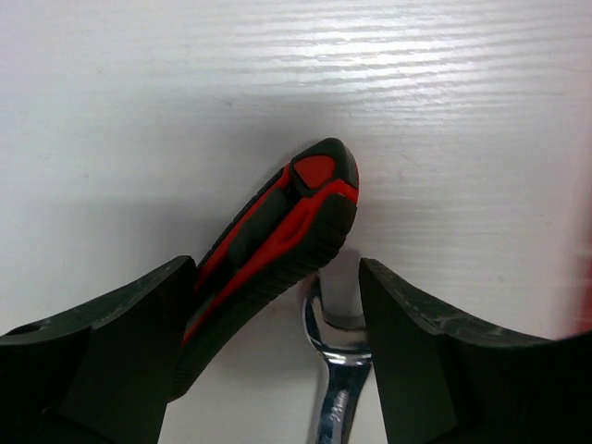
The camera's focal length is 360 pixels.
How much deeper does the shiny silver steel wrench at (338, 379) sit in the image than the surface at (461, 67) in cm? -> Approximately 3.4 centimeters
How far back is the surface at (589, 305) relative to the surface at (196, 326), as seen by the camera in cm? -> Approximately 2.2 centimeters
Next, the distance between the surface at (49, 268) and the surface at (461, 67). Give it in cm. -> Approximately 19.4 centimeters
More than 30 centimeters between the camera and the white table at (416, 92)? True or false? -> False
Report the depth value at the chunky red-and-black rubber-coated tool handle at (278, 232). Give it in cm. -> Approximately 12.6 centimeters
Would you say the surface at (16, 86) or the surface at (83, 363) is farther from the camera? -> The surface at (16, 86)
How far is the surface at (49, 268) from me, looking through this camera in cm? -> Approximately 16.6 centimeters
